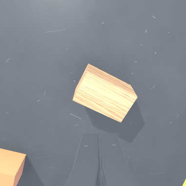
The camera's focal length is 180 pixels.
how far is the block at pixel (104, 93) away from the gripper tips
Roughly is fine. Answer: ~9 cm
